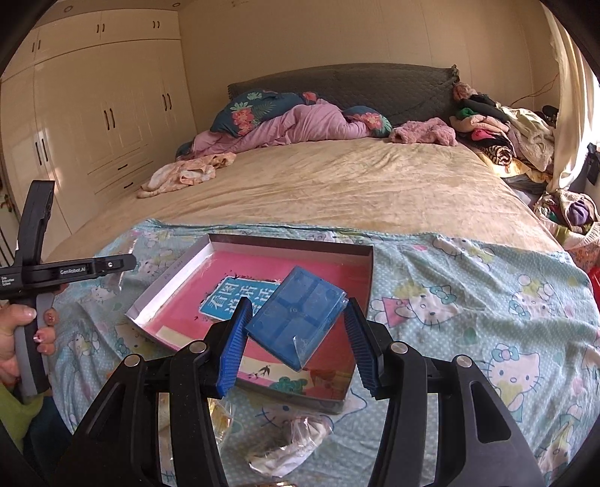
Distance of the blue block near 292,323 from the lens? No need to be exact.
Somewhere near 10 cm.

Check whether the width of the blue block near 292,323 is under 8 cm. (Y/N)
Y

